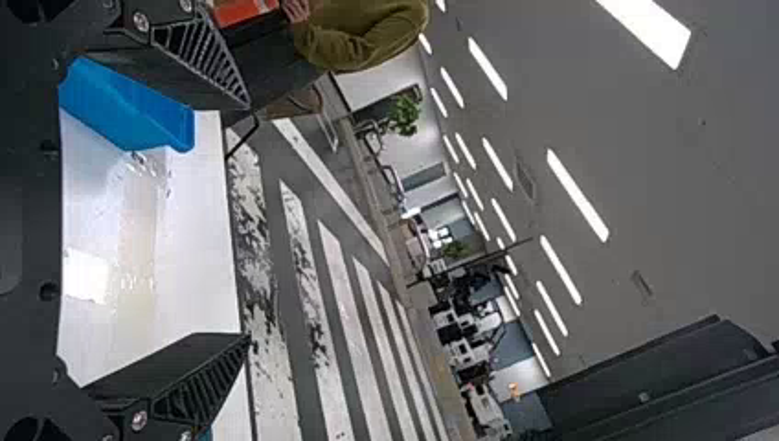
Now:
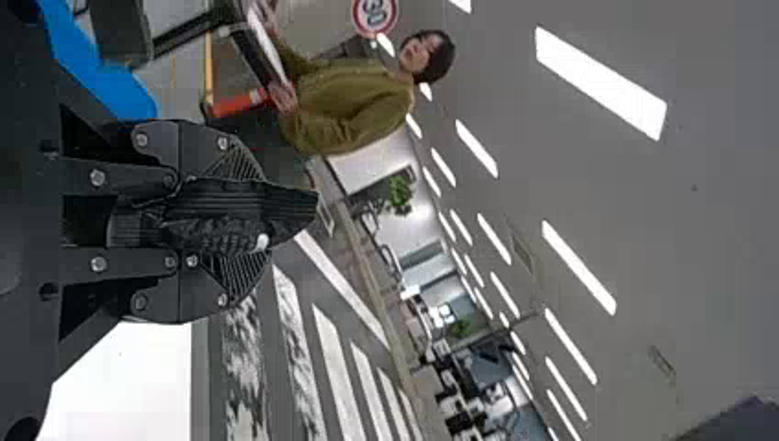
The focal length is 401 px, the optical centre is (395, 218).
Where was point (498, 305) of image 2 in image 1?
[496, 229]
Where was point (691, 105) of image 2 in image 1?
[717, 34]
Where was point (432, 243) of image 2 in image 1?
[435, 165]
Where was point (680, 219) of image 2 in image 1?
[684, 154]
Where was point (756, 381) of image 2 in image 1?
[724, 306]
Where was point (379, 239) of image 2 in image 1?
[382, 159]
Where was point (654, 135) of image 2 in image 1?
[674, 65]
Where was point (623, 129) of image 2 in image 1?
[642, 57]
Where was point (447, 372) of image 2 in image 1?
[442, 288]
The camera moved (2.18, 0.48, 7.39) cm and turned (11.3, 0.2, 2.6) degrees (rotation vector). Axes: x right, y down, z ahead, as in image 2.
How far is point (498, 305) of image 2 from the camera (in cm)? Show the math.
In image 1: (496, 229)
Lens distortion: small
With the camera's turn undone = (496, 229) rotated by (-11.3, -0.2, -2.6) degrees = (499, 305)
Disparity in x = 499 − 498 = 1 px, too small to triangulate
Estimated depth ≈ 811.5 cm
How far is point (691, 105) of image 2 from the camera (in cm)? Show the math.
In image 1: (717, 34)
Lens distortion: small
With the camera's turn undone = (717, 34) rotated by (-11.3, -0.2, -2.6) degrees = (686, 110)
Disparity in x = 686 − 691 = -5 px, too small to triangulate
Estimated depth ≈ 213.7 cm
